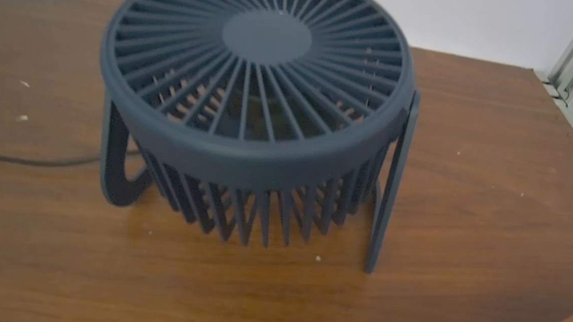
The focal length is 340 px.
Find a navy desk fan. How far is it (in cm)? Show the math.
Pixel: (264, 96)
Opposite edges: (101, 68), (411, 138)
Apparent size = sqrt((411 - 101)**2 + (138 - 68)**2) = 318 px
True size ~ 13.5 cm
Distance from the camera = focal length * true size / apparent size = 340 * 13.5 / 318 = 14.4 cm
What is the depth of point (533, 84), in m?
0.402
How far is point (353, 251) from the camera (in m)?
0.214
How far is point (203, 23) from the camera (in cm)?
15.7
